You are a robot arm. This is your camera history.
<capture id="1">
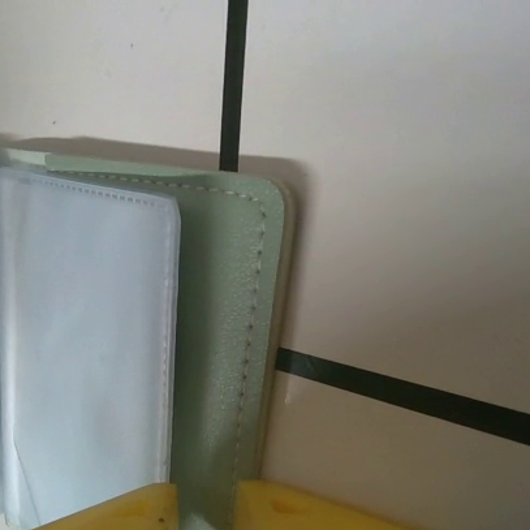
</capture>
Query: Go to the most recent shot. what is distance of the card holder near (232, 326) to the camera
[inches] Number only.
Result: 3.3
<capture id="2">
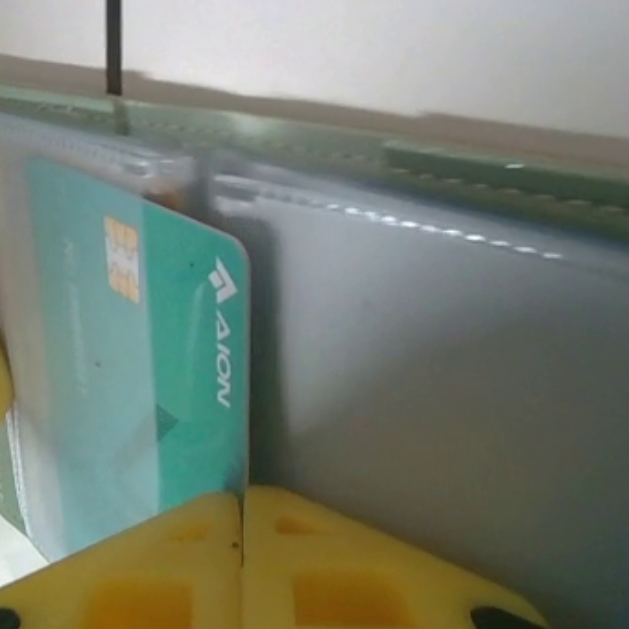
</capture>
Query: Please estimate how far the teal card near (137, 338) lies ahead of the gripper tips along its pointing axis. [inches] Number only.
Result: 0.8
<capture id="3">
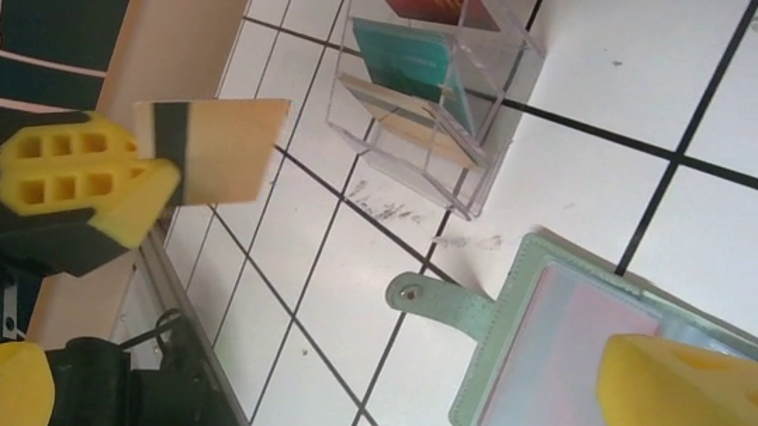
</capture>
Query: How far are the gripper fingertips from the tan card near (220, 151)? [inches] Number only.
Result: 5.0
